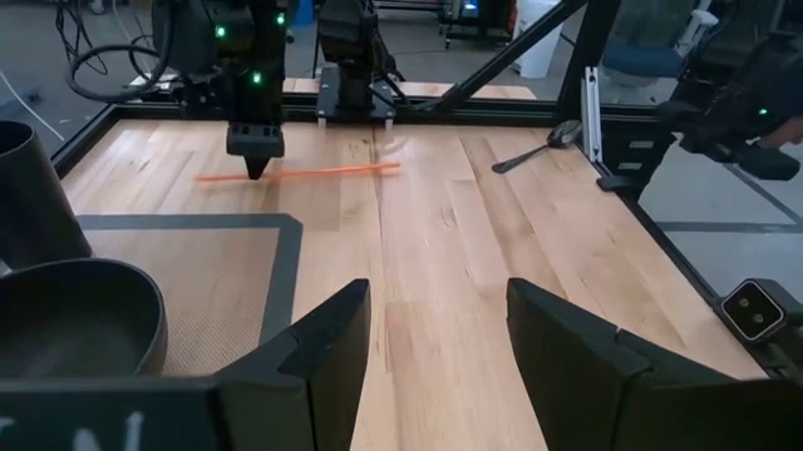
1. Quick one: in the image, is the dark cup @ (43, 238) down or up from the dark round bowl @ (82, 306)?
Up
2. Moving the gripper 100 mm ahead, are its fingertips left short of the dark round bowl @ (82, 306)?
Yes
3. Please say which way the dark round bowl @ (82, 306) must be moved horizontally for it to be centred in this photo.
Right
4. Does the gripper lie to the right of the dark cup @ (43, 238) in the frame?
Yes
5. Would going 340 mm forward leave the gripper's fingertips short of the dark cup @ (43, 238)?
No
